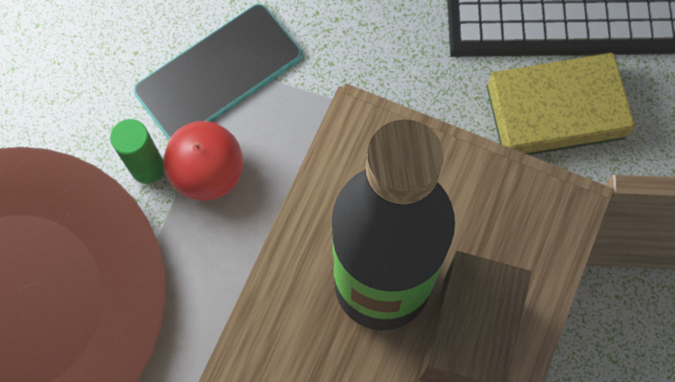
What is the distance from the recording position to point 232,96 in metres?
0.831

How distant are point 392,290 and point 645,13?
0.495 meters

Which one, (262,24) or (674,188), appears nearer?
(674,188)

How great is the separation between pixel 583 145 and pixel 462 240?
269 mm

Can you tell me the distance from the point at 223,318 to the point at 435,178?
0.444 metres

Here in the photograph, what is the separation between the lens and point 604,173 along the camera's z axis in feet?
2.676

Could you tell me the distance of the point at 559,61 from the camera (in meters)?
0.818

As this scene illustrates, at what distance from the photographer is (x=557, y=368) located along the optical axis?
2.508 ft

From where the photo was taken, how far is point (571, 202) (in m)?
0.605

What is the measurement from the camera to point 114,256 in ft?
2.577

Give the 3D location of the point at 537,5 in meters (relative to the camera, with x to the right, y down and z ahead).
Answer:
(0.180, -0.167, 0.848)

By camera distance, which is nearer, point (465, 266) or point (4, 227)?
point (465, 266)

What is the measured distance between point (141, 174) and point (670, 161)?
0.455m

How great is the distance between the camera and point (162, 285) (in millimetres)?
764

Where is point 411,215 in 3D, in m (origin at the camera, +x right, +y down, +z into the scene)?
(0.031, 0.010, 0.398)

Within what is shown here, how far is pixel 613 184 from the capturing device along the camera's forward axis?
2.005 ft

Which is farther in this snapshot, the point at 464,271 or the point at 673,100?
the point at 673,100
